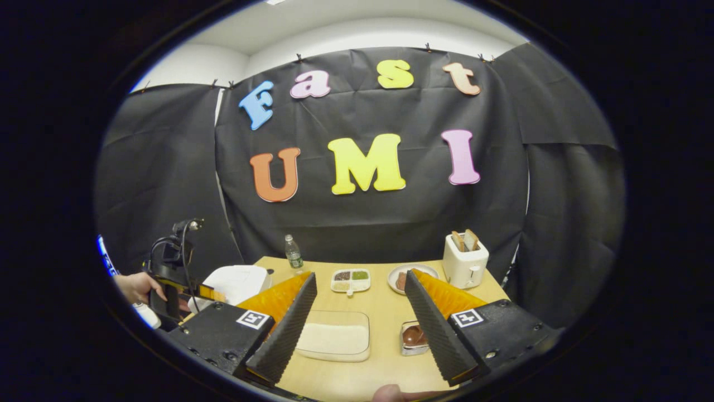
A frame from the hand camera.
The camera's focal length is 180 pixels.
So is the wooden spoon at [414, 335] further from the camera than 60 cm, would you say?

no

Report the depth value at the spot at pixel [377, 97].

80.2 cm

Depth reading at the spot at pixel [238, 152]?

82.4 cm

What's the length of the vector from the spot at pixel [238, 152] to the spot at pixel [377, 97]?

84.7 cm

